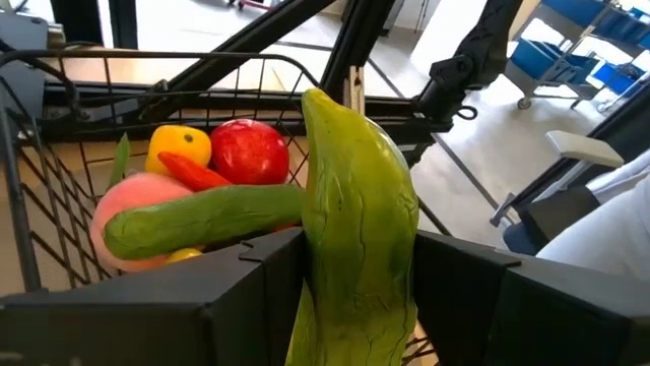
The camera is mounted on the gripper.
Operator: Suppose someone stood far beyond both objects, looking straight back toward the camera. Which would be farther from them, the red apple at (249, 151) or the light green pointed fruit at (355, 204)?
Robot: the light green pointed fruit
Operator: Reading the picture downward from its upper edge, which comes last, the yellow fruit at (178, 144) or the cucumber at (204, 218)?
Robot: the cucumber
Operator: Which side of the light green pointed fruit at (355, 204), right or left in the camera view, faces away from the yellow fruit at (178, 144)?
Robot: right
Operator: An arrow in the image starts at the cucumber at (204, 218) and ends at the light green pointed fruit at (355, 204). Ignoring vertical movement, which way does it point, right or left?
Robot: right
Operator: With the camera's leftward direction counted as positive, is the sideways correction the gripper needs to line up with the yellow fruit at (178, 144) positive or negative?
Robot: positive
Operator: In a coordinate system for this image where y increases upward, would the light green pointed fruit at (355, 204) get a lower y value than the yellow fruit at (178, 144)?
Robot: yes
